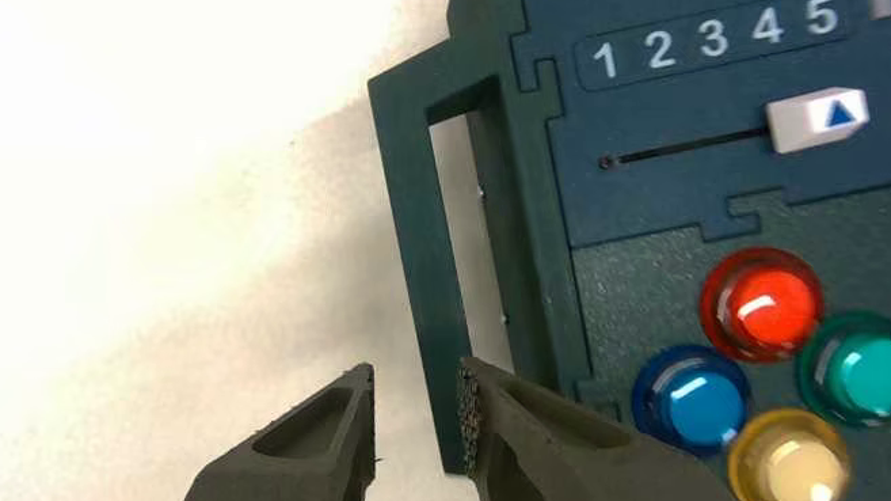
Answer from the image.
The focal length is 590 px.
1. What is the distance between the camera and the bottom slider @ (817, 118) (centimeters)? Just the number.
15.0
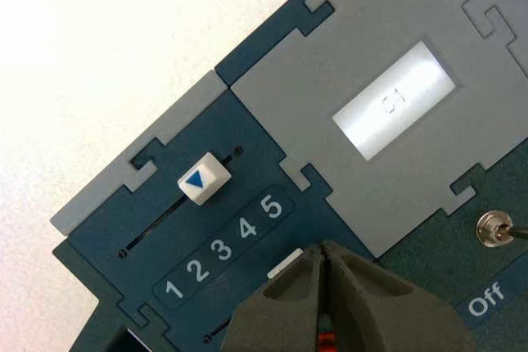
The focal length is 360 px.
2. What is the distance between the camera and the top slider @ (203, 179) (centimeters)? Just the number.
14.1
